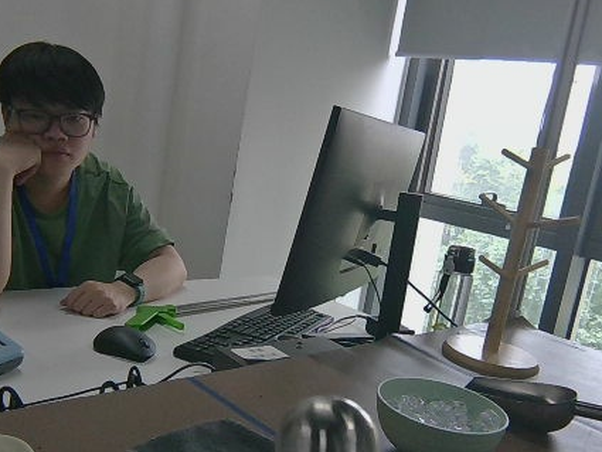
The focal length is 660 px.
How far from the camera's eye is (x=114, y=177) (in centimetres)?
152.3

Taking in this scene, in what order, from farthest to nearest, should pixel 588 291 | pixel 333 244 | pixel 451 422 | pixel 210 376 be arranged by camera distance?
pixel 588 291 > pixel 333 244 > pixel 210 376 > pixel 451 422

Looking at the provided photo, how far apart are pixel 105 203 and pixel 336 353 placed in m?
0.760

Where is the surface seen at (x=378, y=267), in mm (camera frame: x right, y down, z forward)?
(149, 79, 1260)

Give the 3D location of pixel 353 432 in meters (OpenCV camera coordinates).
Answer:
(0.010, 0.041, 0.129)

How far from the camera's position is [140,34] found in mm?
2549

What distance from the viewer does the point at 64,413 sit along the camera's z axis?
63.0 cm

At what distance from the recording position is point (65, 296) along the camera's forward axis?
134.5 centimetres

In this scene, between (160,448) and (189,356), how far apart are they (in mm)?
540

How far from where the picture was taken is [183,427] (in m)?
0.646

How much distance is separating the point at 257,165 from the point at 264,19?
0.495 m

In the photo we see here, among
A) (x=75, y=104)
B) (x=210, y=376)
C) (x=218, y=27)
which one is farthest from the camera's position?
(x=218, y=27)

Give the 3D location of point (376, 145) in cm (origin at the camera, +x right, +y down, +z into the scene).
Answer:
(12.2, -13.1, 108.8)

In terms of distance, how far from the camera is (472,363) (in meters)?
1.005

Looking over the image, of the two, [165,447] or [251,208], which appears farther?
[251,208]

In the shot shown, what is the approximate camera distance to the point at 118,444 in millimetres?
589

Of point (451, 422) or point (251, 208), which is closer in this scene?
point (451, 422)

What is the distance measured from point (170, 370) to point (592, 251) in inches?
77.67

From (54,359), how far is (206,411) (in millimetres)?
435

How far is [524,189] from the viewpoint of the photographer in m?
1.046

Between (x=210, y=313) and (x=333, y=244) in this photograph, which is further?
(x=210, y=313)

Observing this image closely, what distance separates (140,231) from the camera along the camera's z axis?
1521mm

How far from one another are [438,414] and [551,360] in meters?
0.500
